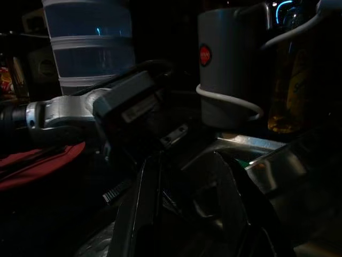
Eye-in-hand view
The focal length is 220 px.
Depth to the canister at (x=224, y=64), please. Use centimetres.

42.0 cm

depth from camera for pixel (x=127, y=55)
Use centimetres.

63.1 cm

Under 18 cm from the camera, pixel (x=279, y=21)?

no

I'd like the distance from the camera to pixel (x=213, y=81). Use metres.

0.441 m

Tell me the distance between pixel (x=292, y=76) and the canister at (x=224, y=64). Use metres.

0.125 m

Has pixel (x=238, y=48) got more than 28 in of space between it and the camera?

no

